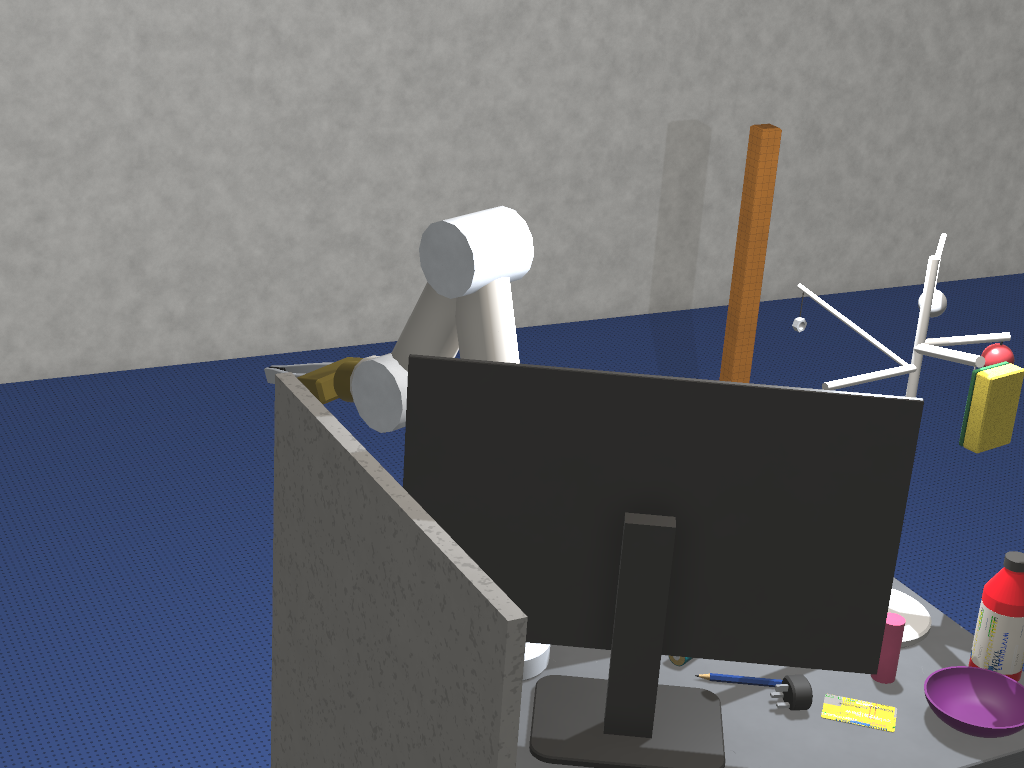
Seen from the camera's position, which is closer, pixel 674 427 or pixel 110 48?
pixel 674 427

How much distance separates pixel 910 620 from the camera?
86.72 inches

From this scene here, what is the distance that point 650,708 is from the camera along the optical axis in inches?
75.32

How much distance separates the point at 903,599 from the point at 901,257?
3.56 metres

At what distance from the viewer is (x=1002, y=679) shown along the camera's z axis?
2.05 m

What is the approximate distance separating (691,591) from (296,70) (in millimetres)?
2932

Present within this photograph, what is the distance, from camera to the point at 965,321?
5419 millimetres

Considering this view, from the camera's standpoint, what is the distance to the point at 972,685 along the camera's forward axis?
2.06 metres

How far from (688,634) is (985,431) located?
1.390 feet

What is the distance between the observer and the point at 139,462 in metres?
4.11

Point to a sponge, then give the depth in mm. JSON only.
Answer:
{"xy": [991, 407], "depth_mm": 1962}

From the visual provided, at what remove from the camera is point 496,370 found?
1796mm

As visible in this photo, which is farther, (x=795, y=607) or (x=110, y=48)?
(x=110, y=48)

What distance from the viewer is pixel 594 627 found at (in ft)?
6.26

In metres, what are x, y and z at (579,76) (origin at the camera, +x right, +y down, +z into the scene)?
(0.194, -0.882, 4.873)

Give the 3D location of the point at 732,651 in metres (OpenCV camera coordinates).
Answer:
(0.248, 0.300, 1.908)

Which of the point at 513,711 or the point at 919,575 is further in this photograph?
the point at 919,575

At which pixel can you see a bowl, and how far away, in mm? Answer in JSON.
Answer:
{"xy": [976, 701], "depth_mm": 2052}

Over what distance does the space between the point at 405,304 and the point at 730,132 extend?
113.9 cm
